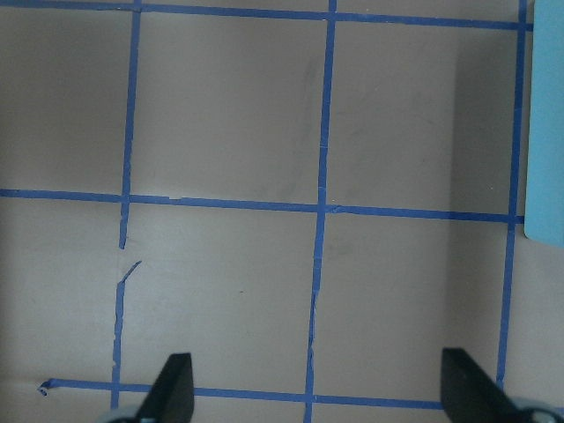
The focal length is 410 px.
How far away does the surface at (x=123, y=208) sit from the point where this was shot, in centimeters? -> Around 51.4 cm
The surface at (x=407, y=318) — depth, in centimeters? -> Around 51.4 cm
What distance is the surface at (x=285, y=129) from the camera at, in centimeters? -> Around 51.1 cm
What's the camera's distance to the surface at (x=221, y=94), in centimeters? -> Around 51.1 cm
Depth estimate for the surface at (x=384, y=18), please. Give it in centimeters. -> Around 50.7 cm
